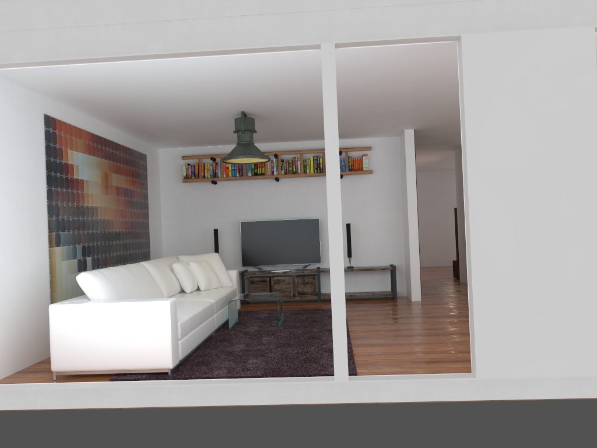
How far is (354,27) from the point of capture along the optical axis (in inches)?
130

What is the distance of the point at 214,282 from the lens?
6.46 metres

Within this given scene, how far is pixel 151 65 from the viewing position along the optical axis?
425cm

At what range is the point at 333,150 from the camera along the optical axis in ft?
10.5

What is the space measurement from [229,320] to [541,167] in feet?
12.4

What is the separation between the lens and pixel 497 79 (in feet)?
10.3

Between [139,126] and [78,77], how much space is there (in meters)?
2.09

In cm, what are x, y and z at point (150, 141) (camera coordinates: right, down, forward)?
(-220, -122, 767)

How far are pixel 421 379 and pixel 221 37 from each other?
2.50 metres

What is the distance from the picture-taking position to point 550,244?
10.2 feet

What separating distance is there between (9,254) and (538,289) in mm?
4079

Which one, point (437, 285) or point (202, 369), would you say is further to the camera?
point (437, 285)

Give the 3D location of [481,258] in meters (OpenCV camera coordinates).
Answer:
(1.11, 0.21, 3.14)

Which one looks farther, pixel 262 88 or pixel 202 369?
pixel 262 88

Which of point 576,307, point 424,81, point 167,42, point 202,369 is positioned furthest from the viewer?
point 424,81

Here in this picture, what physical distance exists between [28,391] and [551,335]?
11.0 feet

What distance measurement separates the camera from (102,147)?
6.22 metres

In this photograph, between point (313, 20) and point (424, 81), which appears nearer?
point (313, 20)

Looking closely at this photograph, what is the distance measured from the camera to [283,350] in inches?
185

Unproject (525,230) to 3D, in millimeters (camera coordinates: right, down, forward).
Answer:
(1373, 37, 3126)

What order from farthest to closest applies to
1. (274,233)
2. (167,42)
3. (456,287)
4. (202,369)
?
(456,287)
(274,233)
(202,369)
(167,42)

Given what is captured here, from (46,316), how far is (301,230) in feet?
13.2

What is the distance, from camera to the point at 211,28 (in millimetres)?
3352
